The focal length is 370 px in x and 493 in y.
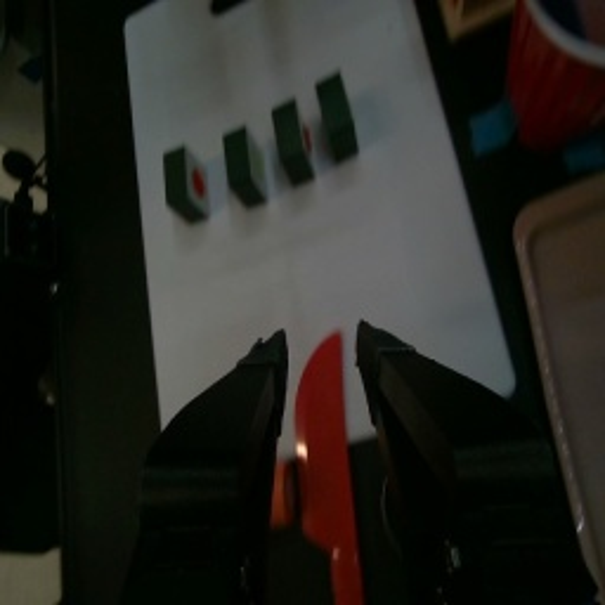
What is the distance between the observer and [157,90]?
0.366 m

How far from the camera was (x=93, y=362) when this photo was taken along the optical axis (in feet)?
1.095

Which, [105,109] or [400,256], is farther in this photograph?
[105,109]

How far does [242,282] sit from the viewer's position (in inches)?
12.29

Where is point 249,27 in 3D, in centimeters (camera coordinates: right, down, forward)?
(-5.4, -20.0, 35.5)

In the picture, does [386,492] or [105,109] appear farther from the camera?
[105,109]

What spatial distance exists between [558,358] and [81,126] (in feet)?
1.509

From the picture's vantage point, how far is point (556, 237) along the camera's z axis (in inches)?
10.44

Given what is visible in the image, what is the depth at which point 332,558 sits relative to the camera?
0.864 ft

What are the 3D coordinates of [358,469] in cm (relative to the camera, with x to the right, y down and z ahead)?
(3.9, 9.1, 27.0)

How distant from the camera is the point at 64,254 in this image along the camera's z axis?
361 millimetres

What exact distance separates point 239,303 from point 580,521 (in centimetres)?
26.4

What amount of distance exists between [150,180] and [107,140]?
0.066m

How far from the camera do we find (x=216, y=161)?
336 millimetres

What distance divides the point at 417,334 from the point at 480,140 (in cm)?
12.6

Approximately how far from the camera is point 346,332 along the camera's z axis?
288mm

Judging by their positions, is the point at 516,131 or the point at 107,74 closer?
the point at 516,131
